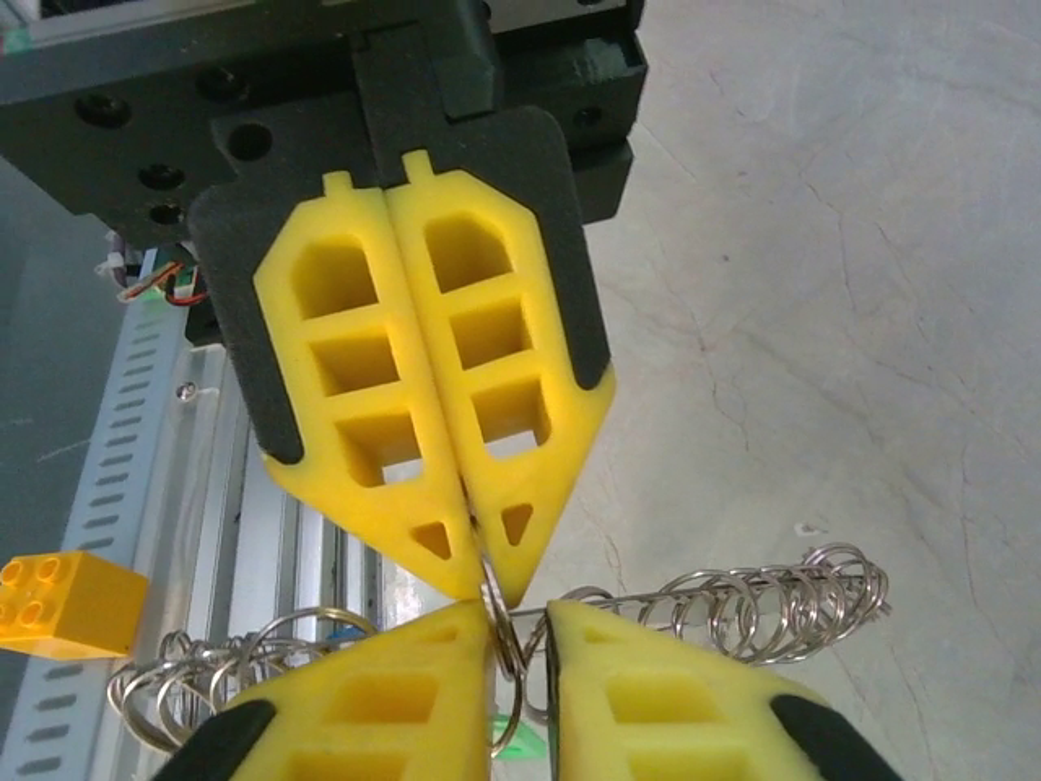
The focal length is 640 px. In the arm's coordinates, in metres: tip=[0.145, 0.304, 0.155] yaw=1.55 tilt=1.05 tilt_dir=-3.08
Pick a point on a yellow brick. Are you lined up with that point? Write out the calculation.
Yellow brick: pixel (70, 606)
Going straight down, the gripper lands at: (589, 735)
Error right in the image: about -0.184 m
Error up in the image: about 0.043 m
Image right, in the arm's axes = (cos(yaw), sin(yaw)) = (cos(1.55), sin(1.55)) = (0.021, 1.000)
Image up, in the arm's axes = (-sin(yaw), cos(yaw)) = (-1.000, 0.021)
Move = error right * image right + error up * image up = -0.184 * (0.021, 1.000) + 0.043 * (-1.000, 0.021) = (-0.047, -0.183) m
Goal = tip + move = (0.145, 0.304) + (-0.047, -0.183) = (0.098, 0.121) m
Distance to move = sqrt((-0.047)^2 + (-0.183)^2) = 0.189 m
Lined up (within 0.02 m)? 0.189 >= 0.02, so no
